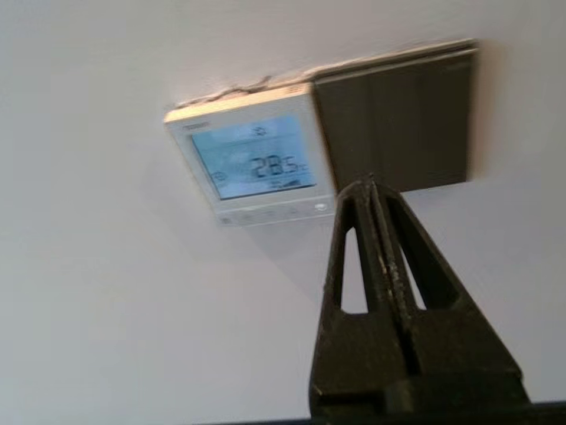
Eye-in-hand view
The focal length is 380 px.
<question>Which is more close to camera, pixel (106, 23) or pixel (286, 243)?
1. pixel (286, 243) 2. pixel (106, 23)</question>
<answer>2.</answer>
<question>Of pixel (73, 324) and pixel (312, 299), which one is farther from the camera?
1. pixel (73, 324) 2. pixel (312, 299)</question>
<answer>1.</answer>
<question>What's the z-distance of pixel (273, 235) from the camera?
1. 20.0 inches 2. 64.0 inches 3. 11.1 inches 4. 35.7 inches</question>
<answer>3.</answer>
<question>the depth at pixel (338, 143)?
1. 4.3 inches 2. 8.6 inches</question>
<answer>2.</answer>
<question>depth from camera for pixel (134, 267)
1. 8.1 inches 2. 12.5 inches</question>
<answer>2.</answer>
<question>Could you work out the distance between pixel (286, 243) and pixel (73, 324)?
1. 2.6 inches 2. 4.8 inches 3. 1.4 inches 4. 8.9 inches</question>
<answer>4.</answer>
<question>I'm wondering how far pixel (134, 267) is from pixel (338, 143).
1. 24.2 inches 2. 7.9 inches 3. 13.8 inches 4. 4.5 inches</question>
<answer>2.</answer>
